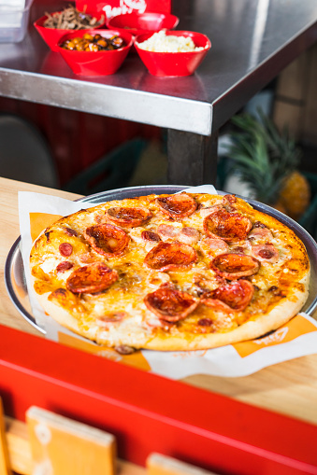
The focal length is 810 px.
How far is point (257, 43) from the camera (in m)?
1.404
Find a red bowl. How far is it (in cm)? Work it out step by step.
Location: (174, 58)
Edges: (141, 59), (209, 48)
Apparent span = sqrt((209 - 141)^2 + (59 - 48)^2) = 69 px
Real span ≈ 10.5 cm
Distance from the camera = focal length * real span / apparent span = 810 * 10.5 / 69 = 123.3 cm
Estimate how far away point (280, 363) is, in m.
0.871
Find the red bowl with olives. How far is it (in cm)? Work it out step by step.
Location: (95, 50)
Edges: (61, 53), (130, 48)
Apparent span = sqrt((130 - 61)^2 + (53 - 48)^2) = 69 px
Real span ≈ 10.7 cm
Distance from the camera = focal length * real span / apparent span = 810 * 10.7 / 69 = 125.6 cm
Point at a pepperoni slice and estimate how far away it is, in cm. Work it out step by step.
Location: (170, 257)
Edges: (144, 259), (196, 254)
Apparent span = sqrt((196 - 144)^2 + (259 - 254)^2) = 52 px
Real span ≈ 6.4 cm
Distance from the camera = focal length * real span / apparent span = 810 * 6.4 / 52 = 99.7 cm
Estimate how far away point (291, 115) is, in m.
2.360
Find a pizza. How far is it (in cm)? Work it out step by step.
Location: (170, 272)
Edges: (32, 272), (309, 272)
Apparent span = 309 - 32 = 277 px
Real span ≈ 33.0 cm
Distance from the camera = focal length * real span / apparent span = 810 * 33.0 / 277 = 96.5 cm
